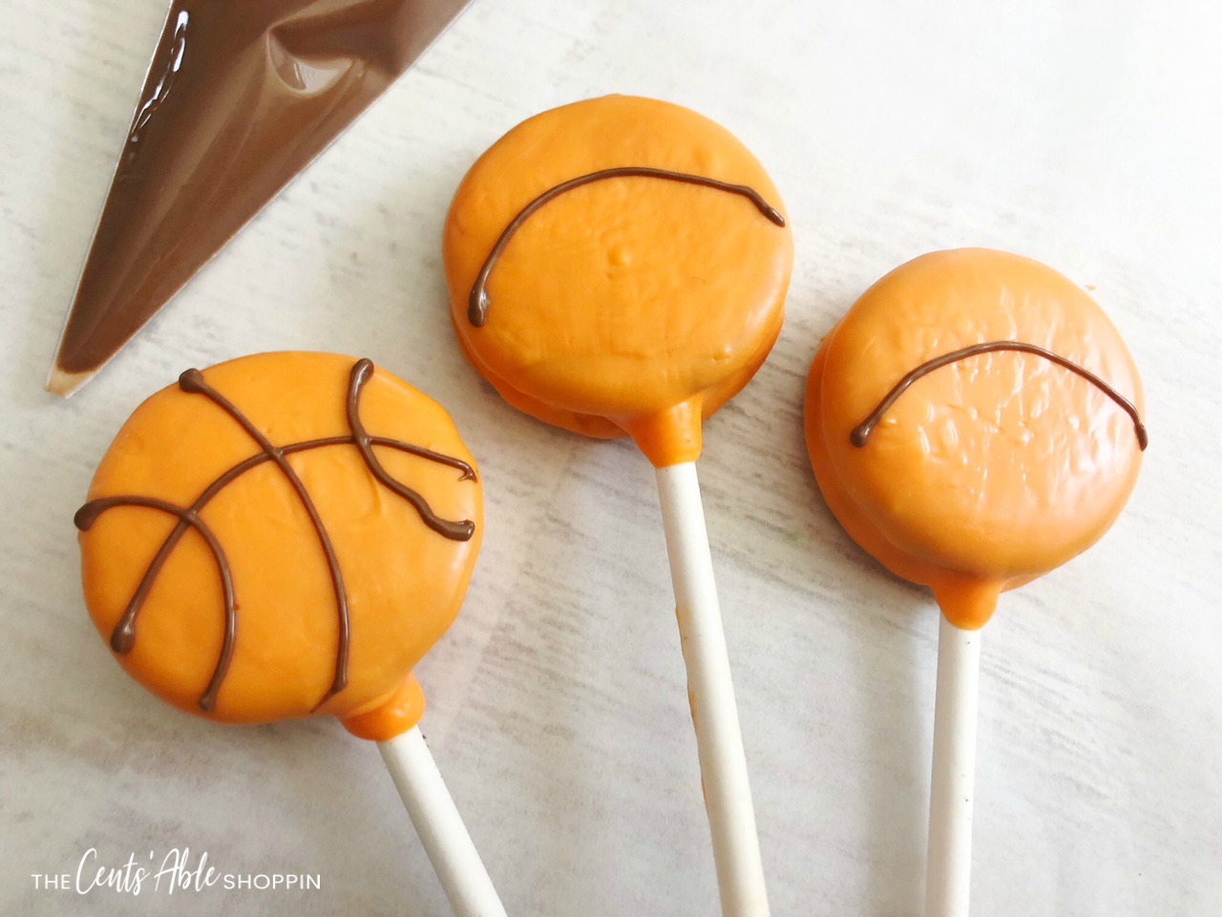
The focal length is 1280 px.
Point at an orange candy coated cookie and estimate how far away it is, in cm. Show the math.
Location: (282, 541)
Opposite edges: (87, 585), (479, 497)
Apparent size = sqrt((479 - 87)^2 + (585 - 497)^2) = 402 px
Real size: about 5.1 cm
Depth = focal length * real size / apparent size = 1280 * 5.1 / 402 = 16.2 cm
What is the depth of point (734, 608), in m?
0.18
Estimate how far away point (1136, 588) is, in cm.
18.9
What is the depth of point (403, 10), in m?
0.19
